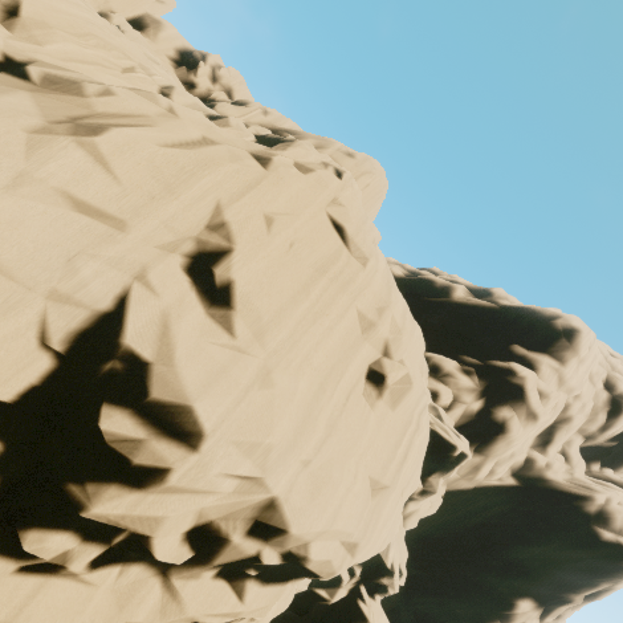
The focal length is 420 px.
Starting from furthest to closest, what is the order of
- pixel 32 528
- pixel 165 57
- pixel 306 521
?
1. pixel 165 57
2. pixel 306 521
3. pixel 32 528

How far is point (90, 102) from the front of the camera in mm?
8201

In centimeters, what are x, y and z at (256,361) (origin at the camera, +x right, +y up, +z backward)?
(-124, -109, -922)

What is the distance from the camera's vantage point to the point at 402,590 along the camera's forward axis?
3290cm

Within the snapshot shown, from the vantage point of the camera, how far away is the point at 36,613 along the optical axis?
676cm

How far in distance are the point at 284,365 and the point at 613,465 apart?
36.9 m

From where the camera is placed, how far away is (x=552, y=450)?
99.9 ft

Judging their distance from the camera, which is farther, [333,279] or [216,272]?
[333,279]

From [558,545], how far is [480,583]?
622cm

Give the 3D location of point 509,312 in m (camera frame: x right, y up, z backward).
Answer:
(13.02, -0.05, -29.70)

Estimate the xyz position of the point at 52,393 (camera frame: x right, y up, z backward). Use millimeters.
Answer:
(-4717, -1477, -7254)

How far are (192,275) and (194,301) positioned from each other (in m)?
0.59

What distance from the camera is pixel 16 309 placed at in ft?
22.4

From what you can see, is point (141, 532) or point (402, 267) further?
point (402, 267)

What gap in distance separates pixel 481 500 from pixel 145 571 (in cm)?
2736

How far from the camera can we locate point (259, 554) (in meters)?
8.83

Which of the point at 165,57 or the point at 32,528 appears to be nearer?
the point at 32,528

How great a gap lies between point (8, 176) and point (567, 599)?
144 ft

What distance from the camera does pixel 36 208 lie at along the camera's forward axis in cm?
663

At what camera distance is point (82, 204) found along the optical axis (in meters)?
7.05

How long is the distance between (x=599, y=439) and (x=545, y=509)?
24.5 ft

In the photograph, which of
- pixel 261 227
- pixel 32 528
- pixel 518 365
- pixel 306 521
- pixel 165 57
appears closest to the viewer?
pixel 32 528

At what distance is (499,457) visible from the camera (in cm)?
2731
